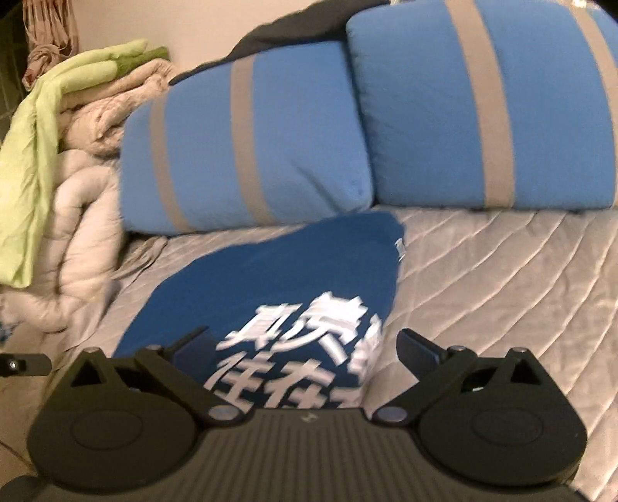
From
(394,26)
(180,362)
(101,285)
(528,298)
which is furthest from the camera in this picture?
(101,285)

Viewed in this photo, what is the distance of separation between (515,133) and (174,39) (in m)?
1.014

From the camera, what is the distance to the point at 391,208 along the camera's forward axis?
1.313ft

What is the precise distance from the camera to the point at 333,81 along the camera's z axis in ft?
1.184

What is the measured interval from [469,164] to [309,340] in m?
0.293

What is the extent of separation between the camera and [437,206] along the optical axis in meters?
0.366

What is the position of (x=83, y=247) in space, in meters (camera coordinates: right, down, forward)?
(-0.482, -0.034, 0.479)

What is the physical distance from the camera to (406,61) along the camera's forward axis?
0.289 metres

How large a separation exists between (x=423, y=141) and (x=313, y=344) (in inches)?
11.51

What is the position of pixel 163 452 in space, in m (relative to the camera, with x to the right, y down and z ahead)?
(-0.027, 0.036, 0.040)

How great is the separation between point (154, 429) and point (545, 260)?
323 millimetres

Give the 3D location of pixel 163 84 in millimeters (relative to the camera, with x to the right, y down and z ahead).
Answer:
(-445, -547, 677)

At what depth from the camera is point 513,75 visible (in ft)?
0.736

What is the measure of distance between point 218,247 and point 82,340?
314 mm

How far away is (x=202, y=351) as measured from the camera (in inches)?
4.55

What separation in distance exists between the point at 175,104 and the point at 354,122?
341 millimetres

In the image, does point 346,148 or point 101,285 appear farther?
point 101,285

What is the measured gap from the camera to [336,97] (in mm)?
365

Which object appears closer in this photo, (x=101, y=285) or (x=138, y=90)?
(x=101, y=285)

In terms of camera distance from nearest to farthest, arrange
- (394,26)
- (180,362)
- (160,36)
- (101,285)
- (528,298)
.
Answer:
(180,362)
(528,298)
(394,26)
(101,285)
(160,36)

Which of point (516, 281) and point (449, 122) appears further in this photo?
point (449, 122)

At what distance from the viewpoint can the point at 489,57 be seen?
230 millimetres

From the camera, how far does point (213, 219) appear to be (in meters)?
0.515
